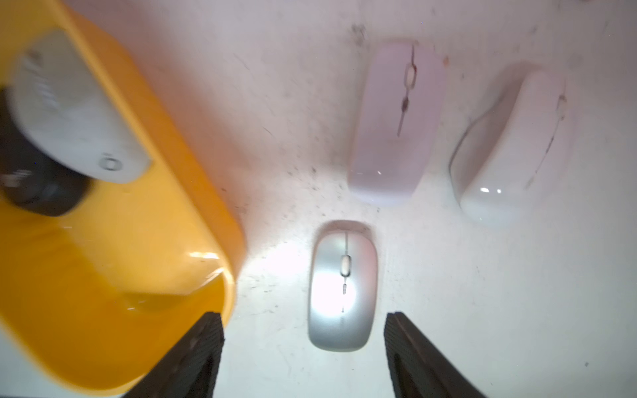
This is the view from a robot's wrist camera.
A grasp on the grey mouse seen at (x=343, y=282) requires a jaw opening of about 0.060 metres.
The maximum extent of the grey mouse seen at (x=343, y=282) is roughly 0.107 metres.
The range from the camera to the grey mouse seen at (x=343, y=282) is 0.196 metres.
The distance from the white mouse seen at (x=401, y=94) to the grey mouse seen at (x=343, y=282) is 0.151 metres.
